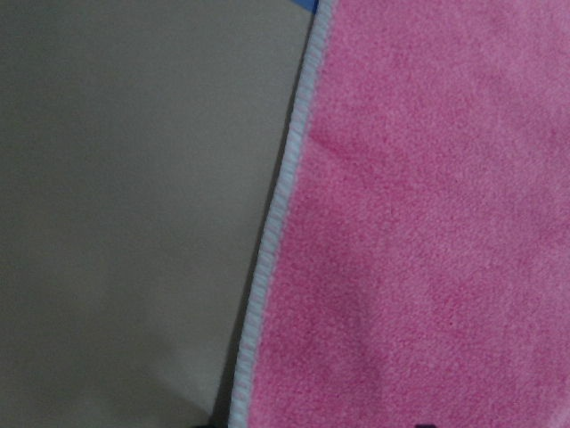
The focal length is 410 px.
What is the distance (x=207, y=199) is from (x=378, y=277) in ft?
0.243

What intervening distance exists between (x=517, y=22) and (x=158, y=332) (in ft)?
0.670

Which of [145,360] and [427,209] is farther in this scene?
[427,209]

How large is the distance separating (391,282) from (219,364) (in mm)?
74

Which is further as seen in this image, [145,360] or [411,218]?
[411,218]

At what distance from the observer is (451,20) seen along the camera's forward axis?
0.179m

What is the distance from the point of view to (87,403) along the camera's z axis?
0.442 ft

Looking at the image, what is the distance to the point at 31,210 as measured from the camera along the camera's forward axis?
0.423 ft

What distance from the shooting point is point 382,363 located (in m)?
0.165

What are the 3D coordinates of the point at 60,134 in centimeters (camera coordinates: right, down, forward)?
(-7.2, -2.6, 13.1)

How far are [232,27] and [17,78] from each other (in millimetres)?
72

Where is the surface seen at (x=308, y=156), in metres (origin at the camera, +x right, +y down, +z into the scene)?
(0.009, -0.023, 0.157)

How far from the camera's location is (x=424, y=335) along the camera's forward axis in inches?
6.75

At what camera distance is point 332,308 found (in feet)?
0.519

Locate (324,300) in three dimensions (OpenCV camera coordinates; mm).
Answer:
(15, 32, 157)

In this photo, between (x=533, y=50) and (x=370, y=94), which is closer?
(x=370, y=94)

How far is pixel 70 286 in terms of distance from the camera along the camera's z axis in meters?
0.133

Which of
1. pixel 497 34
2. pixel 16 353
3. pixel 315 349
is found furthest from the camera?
pixel 497 34

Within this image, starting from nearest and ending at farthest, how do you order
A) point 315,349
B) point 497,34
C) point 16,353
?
point 16,353 → point 315,349 → point 497,34

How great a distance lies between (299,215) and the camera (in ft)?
0.506

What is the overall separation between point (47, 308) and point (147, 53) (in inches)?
3.51

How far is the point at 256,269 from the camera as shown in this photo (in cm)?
15.0

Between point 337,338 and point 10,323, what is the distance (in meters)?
0.110
